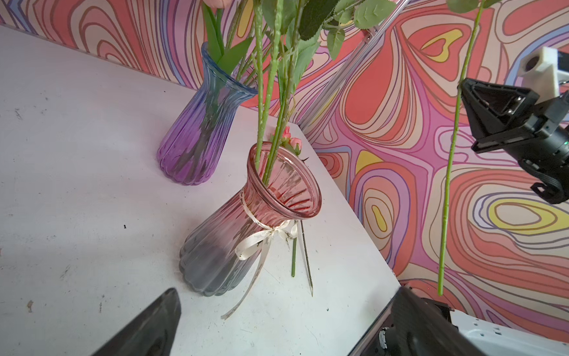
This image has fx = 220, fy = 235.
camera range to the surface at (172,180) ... 0.407 metres
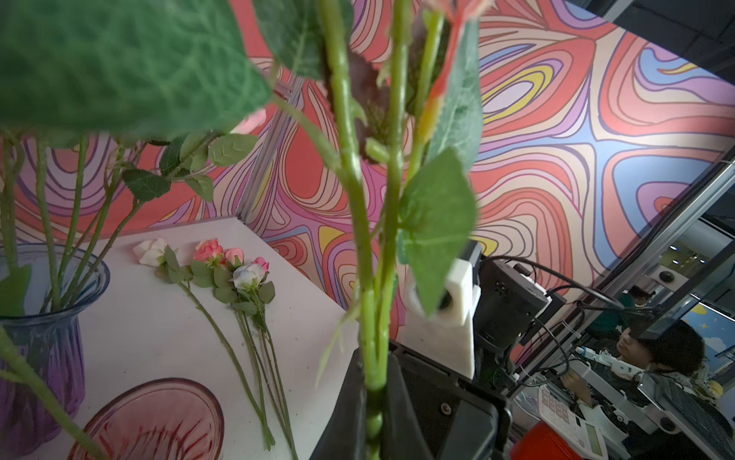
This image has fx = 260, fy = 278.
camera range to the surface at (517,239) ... 0.692 metres
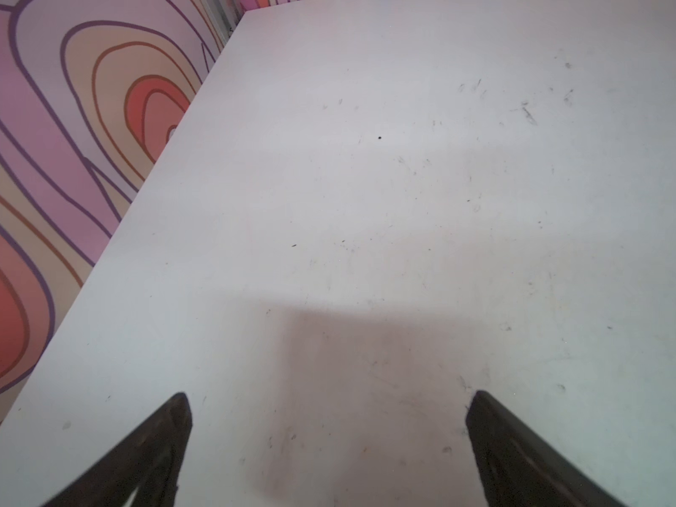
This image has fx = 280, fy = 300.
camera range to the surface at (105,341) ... 0.189 metres
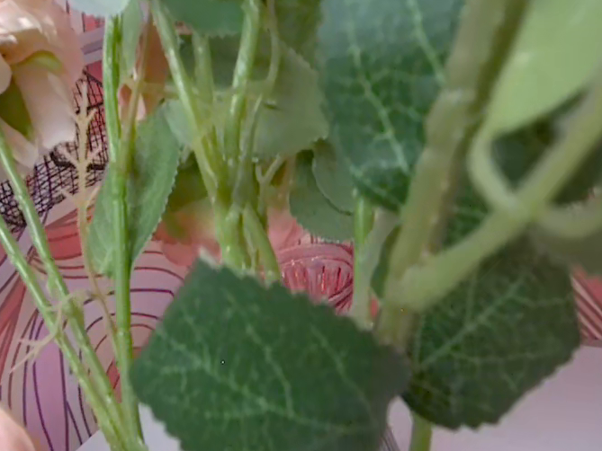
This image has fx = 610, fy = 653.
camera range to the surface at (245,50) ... 0.135 metres
